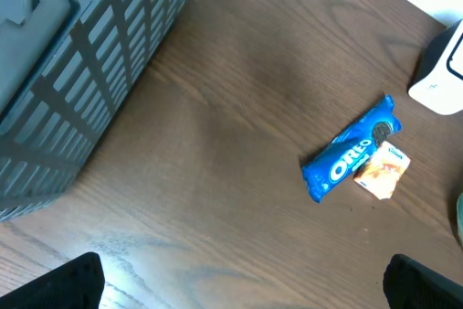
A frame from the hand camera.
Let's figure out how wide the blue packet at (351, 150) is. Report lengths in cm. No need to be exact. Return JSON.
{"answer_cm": 5}

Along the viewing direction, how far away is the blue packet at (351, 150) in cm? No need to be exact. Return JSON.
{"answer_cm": 41}

